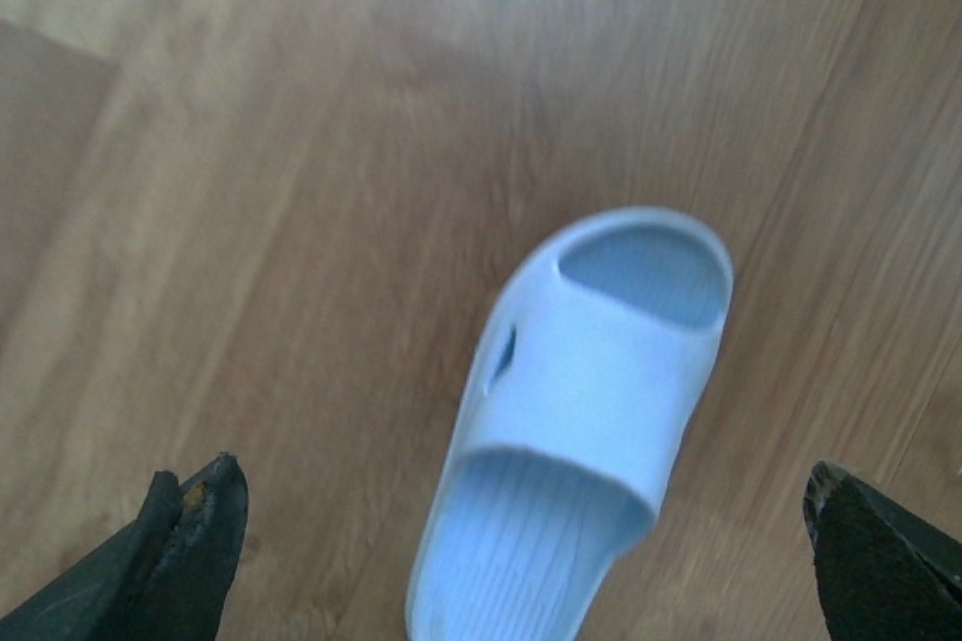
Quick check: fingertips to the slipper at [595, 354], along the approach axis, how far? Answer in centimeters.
17.2

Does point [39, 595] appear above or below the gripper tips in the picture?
below

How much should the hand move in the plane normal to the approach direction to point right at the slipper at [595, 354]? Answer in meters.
right 0.049, down 0.085

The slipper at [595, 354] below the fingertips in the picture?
no

